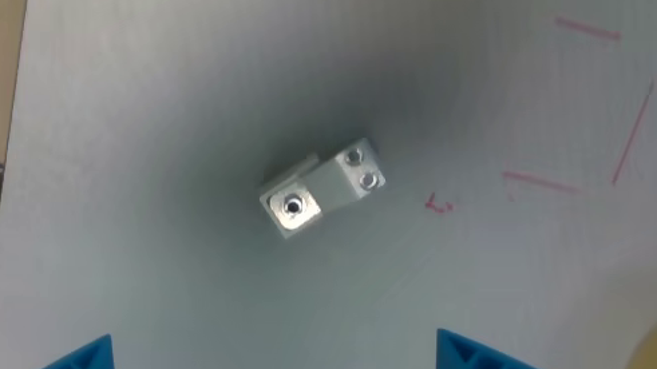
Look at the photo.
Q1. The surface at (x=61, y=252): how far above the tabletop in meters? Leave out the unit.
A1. 0.000

